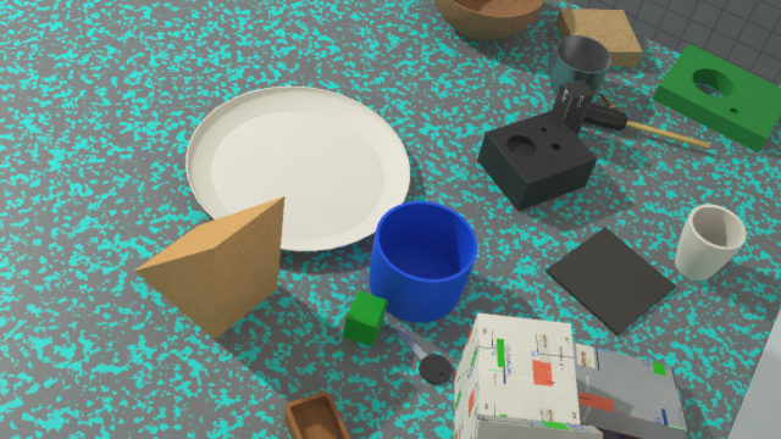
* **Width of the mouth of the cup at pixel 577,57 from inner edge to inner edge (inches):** 2 inches
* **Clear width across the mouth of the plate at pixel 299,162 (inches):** 8 inches
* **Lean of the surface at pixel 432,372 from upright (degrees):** 89°
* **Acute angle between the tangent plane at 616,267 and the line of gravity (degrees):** 90°
